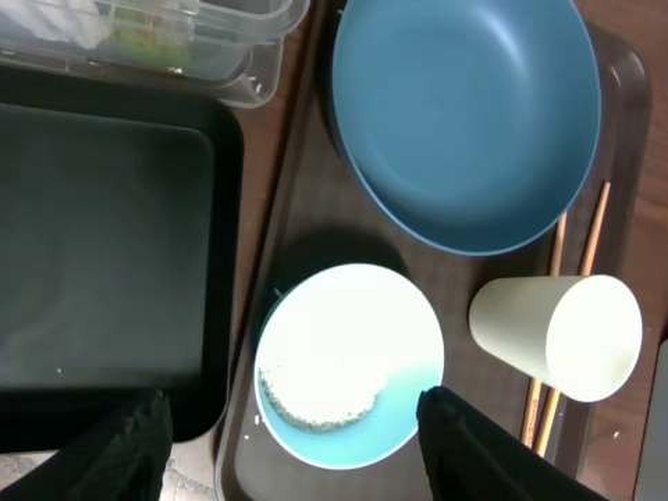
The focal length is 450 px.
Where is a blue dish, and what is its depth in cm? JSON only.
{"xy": [465, 78], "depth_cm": 33.0}
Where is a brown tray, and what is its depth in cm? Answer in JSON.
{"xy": [330, 228], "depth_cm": 30.6}
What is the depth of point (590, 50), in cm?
31.0
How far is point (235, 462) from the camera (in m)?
0.292
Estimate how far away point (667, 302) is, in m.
0.413
